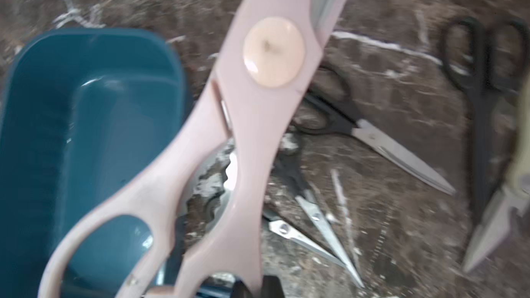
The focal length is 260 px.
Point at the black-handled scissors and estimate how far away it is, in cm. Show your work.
Position in the image: (483, 86)
Edge pixels: (482, 213), (485, 27)
Size in pixels = √((485 − 482)² + (213 − 27)²) = 186 px
True size ≈ 15.6 cm
Depth = focal length × true size / size in pixels = 260 × 15.6 / 186 = 21.8 cm
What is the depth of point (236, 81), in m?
0.070
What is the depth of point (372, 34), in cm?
25.5
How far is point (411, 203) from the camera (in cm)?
23.4
